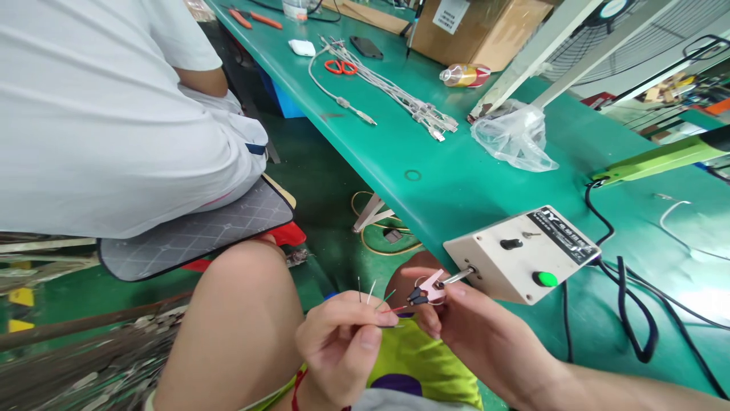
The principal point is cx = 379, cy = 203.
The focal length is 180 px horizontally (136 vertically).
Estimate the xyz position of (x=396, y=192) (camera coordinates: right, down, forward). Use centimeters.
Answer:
(2.7, -2.3, 27.6)

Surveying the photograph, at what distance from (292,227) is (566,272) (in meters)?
0.89

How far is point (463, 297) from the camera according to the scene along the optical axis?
0.15 metres

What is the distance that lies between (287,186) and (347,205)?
452mm

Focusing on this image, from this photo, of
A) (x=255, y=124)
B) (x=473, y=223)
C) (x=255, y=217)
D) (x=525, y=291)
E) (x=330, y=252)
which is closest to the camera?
(x=525, y=291)

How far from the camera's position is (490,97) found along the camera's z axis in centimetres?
41.1

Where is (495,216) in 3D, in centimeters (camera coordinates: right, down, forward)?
(19.1, 2.6, 29.1)

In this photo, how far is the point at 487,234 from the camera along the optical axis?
0.20m

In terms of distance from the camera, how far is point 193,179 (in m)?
0.32

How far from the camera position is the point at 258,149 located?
0.45 m

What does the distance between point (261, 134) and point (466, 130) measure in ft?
1.64

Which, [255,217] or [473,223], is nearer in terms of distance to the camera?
[473,223]

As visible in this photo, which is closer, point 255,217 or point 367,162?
point 367,162

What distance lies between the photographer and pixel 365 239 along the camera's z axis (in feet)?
3.35

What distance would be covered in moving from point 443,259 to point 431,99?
675mm

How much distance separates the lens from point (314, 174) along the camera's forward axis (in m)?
1.18

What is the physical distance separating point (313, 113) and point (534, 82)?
3.429 feet

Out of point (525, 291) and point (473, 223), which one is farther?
point (473, 223)

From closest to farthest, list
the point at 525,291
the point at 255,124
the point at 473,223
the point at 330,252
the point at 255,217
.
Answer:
the point at 525,291
the point at 473,223
the point at 255,124
the point at 255,217
the point at 330,252

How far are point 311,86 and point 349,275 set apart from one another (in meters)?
0.97

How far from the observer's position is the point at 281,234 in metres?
0.76

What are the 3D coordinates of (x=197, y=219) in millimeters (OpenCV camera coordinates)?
(-432, 47, 424)

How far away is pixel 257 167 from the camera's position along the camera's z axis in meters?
0.44
